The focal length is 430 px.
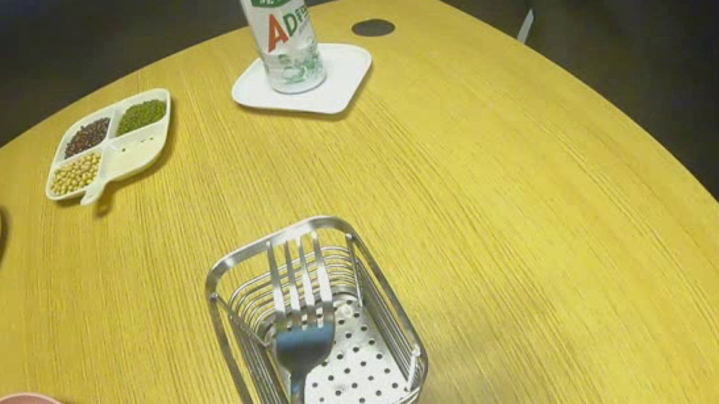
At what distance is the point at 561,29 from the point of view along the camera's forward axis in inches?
22.36

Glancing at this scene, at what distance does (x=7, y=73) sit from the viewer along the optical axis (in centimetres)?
44.5

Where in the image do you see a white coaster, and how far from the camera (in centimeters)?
(340, 79), 44.0 centimeters

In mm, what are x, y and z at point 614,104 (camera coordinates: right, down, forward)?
(372, -186, 544)

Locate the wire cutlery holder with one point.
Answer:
[354, 371]

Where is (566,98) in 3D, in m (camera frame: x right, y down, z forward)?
(0.219, -0.137, 0.413)

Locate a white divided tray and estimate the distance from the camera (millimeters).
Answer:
[108, 145], 416 millimeters

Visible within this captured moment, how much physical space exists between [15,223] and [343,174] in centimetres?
37.8

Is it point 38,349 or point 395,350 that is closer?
point 395,350

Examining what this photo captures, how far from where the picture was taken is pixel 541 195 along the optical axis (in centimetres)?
32.8

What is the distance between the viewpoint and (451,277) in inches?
11.19

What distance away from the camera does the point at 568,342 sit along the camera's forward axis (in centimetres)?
24.4

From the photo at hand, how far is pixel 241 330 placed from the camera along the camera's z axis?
8.26 inches

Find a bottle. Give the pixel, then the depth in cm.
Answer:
[279, 16], 35.7 cm

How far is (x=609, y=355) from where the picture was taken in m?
0.234

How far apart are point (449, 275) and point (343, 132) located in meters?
0.185

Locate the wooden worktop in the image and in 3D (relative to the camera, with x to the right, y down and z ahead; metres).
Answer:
(569, 240), at (0.157, 0.024, 0.297)

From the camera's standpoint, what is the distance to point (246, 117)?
429mm

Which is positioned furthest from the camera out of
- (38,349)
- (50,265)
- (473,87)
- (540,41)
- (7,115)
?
(540,41)

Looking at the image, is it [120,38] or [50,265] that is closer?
[50,265]

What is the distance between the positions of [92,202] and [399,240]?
0.919 feet

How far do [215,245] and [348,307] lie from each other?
0.415 feet
